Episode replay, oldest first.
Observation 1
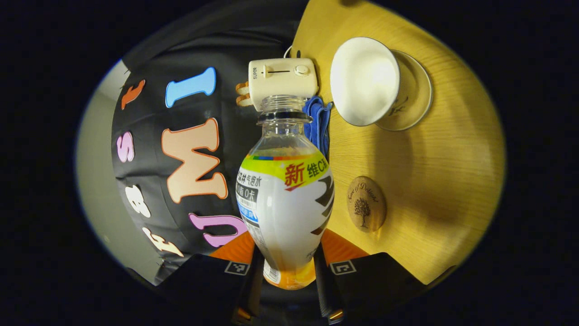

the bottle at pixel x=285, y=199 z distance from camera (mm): 70
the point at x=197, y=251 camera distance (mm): 644
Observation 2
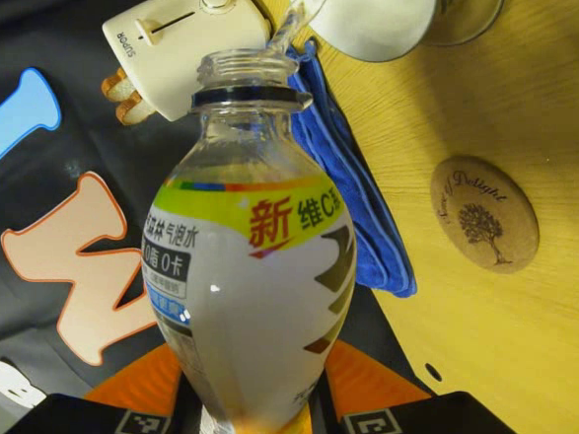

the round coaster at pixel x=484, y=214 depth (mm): 193
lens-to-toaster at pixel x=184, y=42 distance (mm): 256
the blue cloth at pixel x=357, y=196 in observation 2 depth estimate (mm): 353
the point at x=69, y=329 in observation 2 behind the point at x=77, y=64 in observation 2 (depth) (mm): 78
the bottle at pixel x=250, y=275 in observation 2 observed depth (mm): 70
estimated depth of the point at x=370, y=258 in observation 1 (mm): 63
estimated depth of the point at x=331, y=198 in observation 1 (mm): 83
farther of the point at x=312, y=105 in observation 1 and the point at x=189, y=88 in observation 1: point at x=189, y=88 in observation 1
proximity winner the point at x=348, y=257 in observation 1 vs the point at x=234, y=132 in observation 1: point at x=348, y=257 in observation 1
